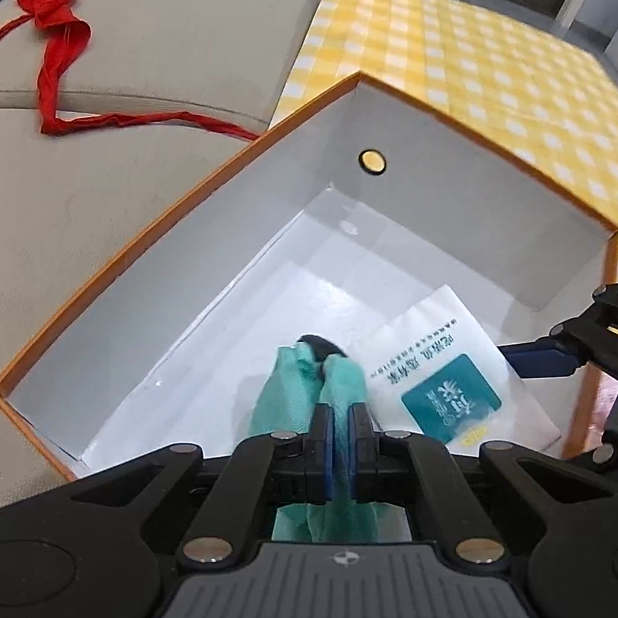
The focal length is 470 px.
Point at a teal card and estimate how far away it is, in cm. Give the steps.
Position in the image: (455, 395)
Edges: (418, 424), (484, 378)
Size in pixels = √((484 - 418)² + (424 - 378)²) = 80 px
Real size ≈ 3.8 cm
Distance from the camera = focal length · real size / size in pixels = 470 · 3.8 / 80 = 22.3 cm
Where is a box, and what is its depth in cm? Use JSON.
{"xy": [293, 241], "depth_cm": 34.9}
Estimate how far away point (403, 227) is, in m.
0.381
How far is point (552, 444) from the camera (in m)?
0.196
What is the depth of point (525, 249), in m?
0.332
